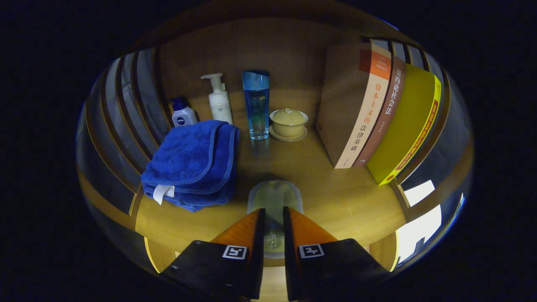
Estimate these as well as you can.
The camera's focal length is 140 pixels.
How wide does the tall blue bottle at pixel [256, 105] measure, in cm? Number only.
4.8

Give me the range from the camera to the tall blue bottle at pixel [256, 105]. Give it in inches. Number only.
10.1

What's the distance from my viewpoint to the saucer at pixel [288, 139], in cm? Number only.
30.6

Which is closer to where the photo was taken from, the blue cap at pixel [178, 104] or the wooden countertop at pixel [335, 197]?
wooden countertop

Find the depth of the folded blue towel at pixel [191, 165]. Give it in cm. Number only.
17.7

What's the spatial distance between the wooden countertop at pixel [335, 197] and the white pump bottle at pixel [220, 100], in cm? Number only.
31.7

